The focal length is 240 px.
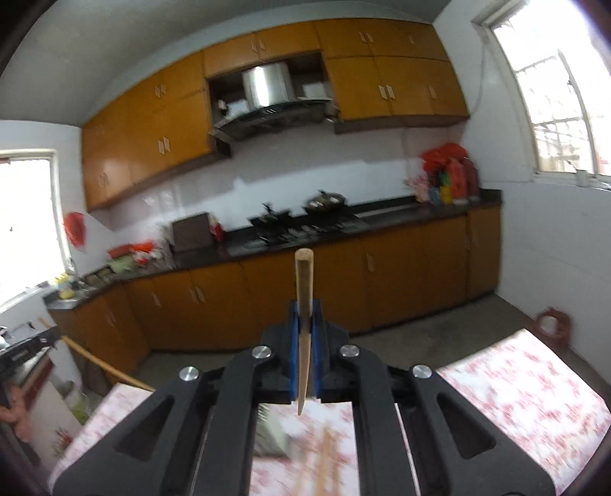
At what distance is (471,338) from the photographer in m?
1.14

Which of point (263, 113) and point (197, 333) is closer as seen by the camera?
point (263, 113)

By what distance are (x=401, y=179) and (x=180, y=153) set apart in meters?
1.76

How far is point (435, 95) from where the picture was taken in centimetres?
128.6

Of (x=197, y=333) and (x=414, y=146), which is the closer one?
(x=197, y=333)

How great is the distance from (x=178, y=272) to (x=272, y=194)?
3.122 feet

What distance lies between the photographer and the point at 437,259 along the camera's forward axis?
1.37 meters

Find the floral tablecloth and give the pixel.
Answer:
[516, 382]

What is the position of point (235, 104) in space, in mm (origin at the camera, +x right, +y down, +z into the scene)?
(-593, -1243, 1674)

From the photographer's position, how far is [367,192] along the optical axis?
183.0cm

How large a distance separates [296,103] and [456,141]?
145.3 centimetres

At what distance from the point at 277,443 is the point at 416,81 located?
2.05 m

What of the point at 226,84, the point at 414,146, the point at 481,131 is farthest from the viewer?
the point at 414,146

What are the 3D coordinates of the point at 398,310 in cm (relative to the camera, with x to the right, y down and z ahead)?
(63.9, 41.5, 146.8)

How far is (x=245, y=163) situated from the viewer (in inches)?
71.30

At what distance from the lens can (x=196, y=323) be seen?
1529 mm

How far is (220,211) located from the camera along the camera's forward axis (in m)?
1.90

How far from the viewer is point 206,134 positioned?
1407 millimetres
